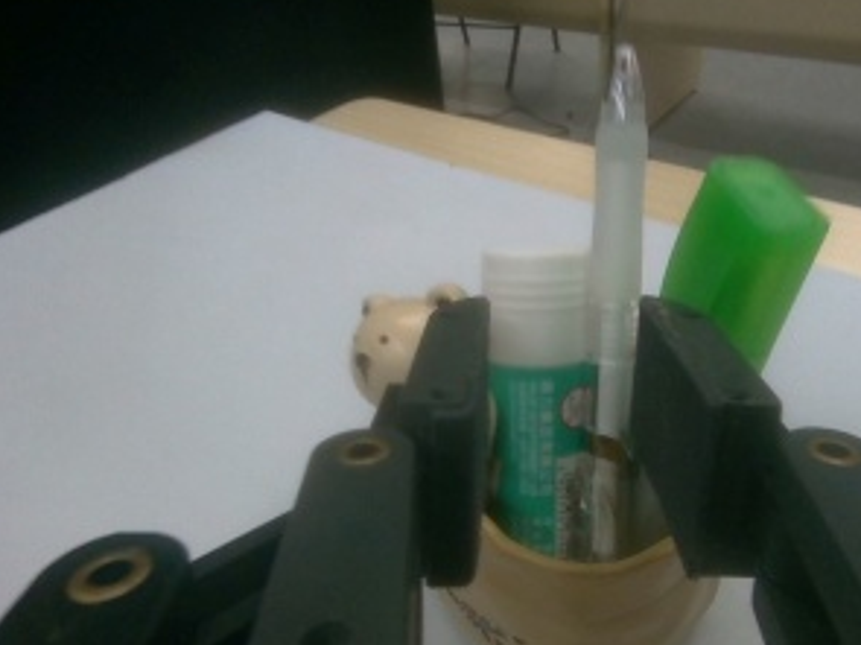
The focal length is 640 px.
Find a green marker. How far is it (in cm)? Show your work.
Pixel: (754, 226)
Edges: (684, 227), (800, 282)
Apparent size = √((800 − 684)² + (282 − 227)²) = 128 px
Physical size ≈ 2.2 cm
Distance from the camera = focal length × physical size ÷ apparent size = 640 × 2.2 ÷ 128 = 11.0 cm
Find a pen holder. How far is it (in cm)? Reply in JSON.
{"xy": [547, 605], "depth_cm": 12.2}
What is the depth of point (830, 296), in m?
0.28
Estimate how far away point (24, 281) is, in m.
0.34
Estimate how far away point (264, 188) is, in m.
0.40
